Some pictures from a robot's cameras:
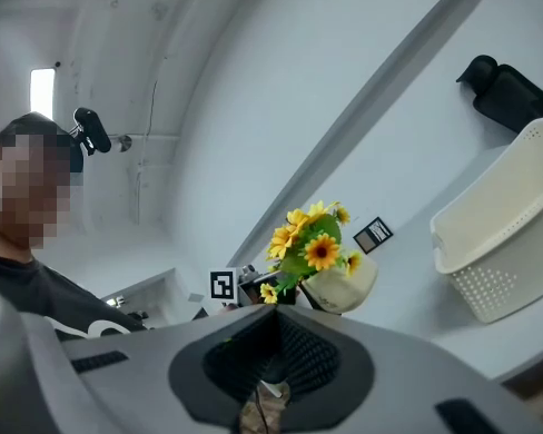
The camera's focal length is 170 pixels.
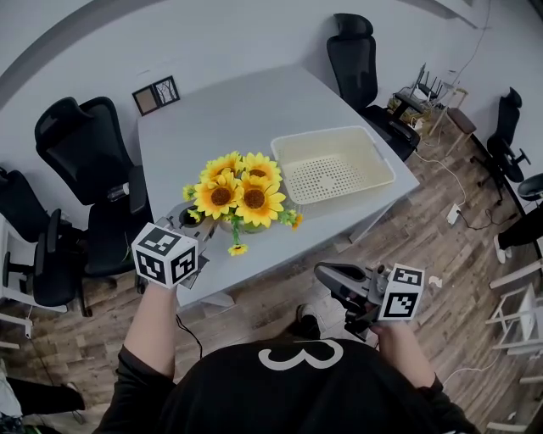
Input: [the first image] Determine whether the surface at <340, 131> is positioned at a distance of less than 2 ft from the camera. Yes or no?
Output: no
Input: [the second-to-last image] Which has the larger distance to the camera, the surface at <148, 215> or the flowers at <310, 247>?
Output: the surface at <148, 215>
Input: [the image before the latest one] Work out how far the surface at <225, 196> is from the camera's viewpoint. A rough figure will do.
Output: 5 ft
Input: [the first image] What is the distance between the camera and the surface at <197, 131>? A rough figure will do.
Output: 5 ft
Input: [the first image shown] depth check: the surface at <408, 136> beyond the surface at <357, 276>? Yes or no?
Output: yes
